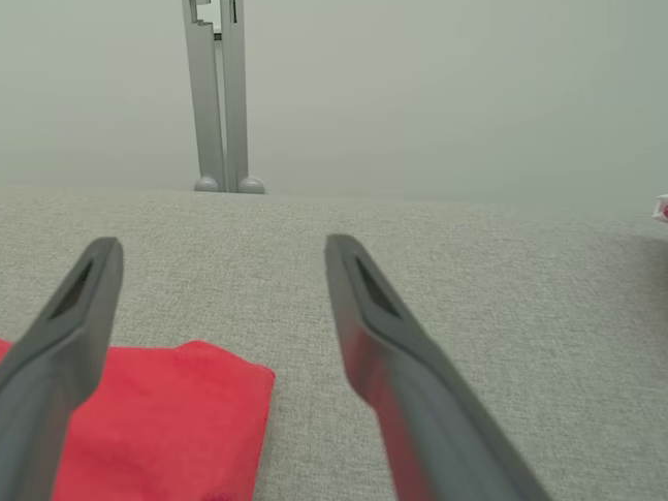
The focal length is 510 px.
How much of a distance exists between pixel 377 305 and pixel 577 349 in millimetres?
254

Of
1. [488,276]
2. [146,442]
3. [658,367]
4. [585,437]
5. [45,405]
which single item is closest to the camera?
[45,405]

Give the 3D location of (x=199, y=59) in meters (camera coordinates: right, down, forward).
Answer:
(-0.181, -0.265, 0.669)

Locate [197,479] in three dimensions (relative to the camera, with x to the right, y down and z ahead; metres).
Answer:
(-0.051, 0.087, 0.193)

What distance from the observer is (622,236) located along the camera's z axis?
1.424ft

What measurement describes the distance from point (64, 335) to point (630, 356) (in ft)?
1.016

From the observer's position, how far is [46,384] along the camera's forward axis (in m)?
0.068

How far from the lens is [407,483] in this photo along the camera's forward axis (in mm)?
75

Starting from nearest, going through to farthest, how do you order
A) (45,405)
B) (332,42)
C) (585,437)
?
(45,405) < (585,437) < (332,42)

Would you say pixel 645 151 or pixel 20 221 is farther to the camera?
pixel 645 151

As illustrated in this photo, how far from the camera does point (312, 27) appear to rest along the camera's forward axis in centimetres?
64.8

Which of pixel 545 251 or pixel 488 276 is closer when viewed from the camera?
pixel 488 276

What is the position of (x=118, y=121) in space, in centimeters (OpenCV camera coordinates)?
(-32.3, -19.6, 71.7)

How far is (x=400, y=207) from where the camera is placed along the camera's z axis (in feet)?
1.522

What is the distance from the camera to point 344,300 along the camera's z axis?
98mm

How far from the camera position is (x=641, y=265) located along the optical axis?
0.396m

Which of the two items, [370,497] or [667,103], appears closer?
[370,497]

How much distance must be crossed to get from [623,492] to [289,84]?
0.577 meters

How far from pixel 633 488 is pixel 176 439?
0.190 m

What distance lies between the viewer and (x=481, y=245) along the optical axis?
1.326 ft

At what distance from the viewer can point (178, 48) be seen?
65.9 centimetres

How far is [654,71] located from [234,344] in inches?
25.17

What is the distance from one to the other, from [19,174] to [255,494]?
771 mm
